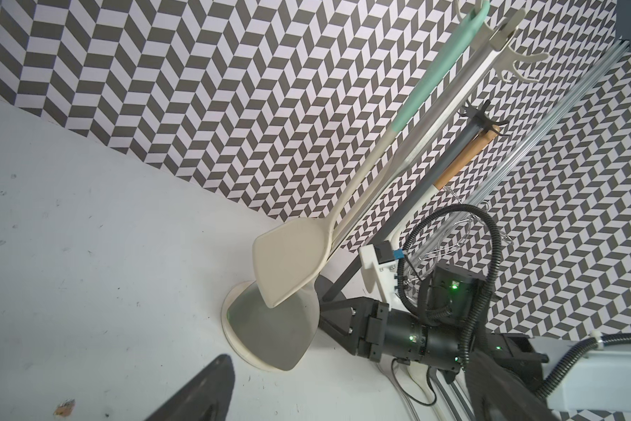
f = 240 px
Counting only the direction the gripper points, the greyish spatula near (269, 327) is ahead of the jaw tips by 5.6in.
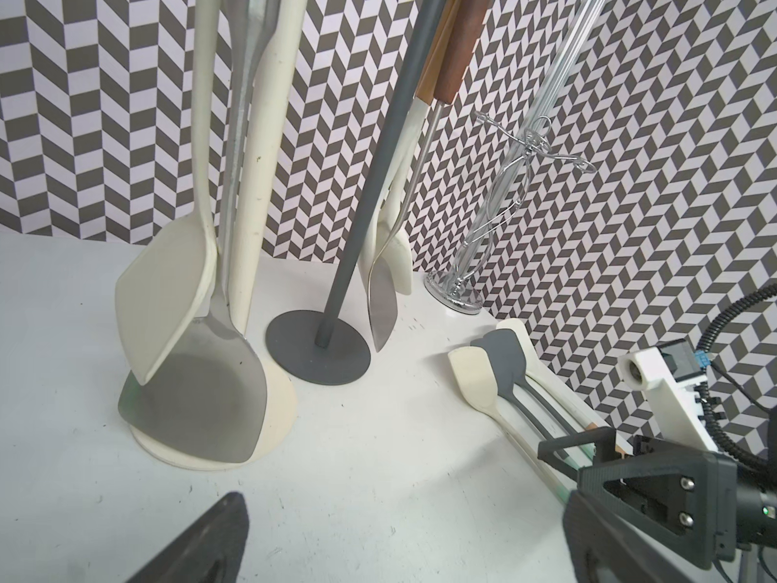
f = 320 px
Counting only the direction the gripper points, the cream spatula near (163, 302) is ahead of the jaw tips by 4.8in.
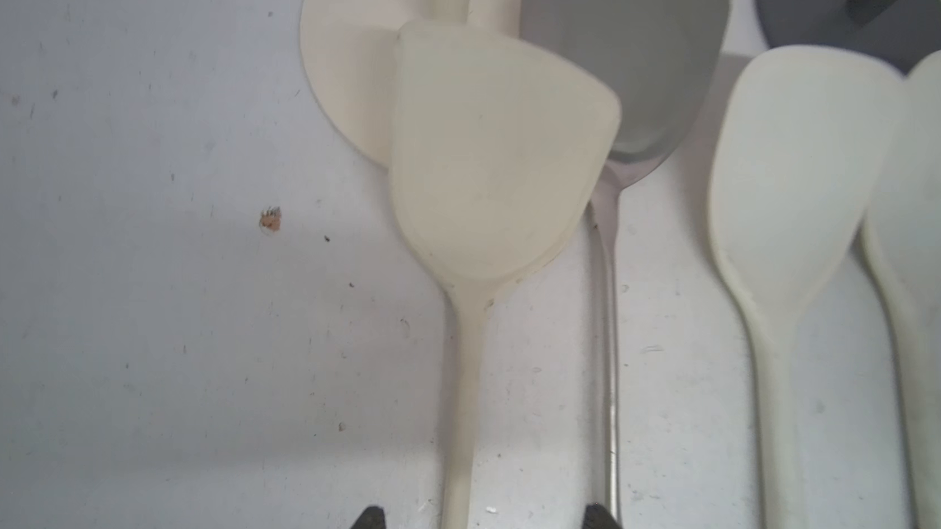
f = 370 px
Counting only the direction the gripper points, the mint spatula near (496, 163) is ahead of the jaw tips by 4.5in.
